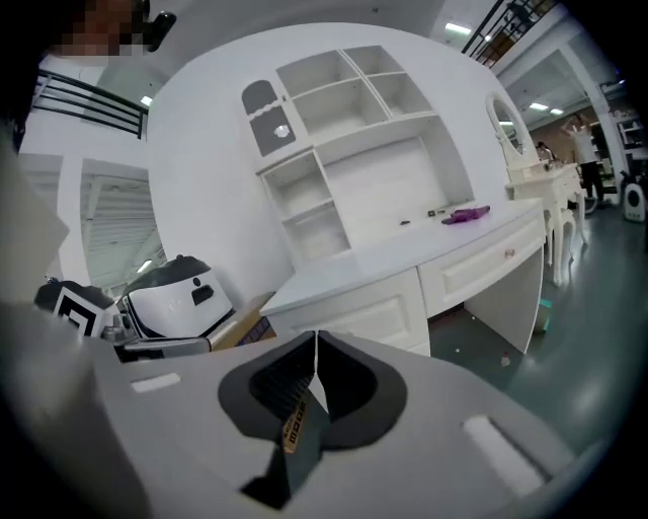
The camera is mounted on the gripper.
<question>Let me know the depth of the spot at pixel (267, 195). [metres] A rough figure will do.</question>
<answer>It's 0.67 metres away.</answer>
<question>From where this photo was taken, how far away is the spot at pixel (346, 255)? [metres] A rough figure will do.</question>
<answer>0.60 metres or so.</answer>
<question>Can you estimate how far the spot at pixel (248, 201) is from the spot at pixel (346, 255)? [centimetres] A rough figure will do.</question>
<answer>About 73 centimetres apart.</answer>
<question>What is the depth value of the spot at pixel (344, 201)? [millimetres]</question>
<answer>Roughly 864 millimetres from the viewpoint.</answer>
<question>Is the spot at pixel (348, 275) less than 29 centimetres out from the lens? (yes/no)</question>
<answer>no</answer>
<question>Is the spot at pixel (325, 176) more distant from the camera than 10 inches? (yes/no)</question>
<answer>yes</answer>
